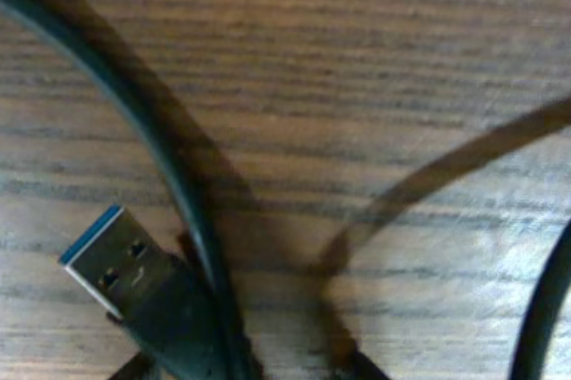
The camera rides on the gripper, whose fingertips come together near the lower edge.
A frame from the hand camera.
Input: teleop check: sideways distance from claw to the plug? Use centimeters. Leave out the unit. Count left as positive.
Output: 1.9
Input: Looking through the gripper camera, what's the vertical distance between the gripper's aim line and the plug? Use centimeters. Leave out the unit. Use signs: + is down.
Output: -2.6
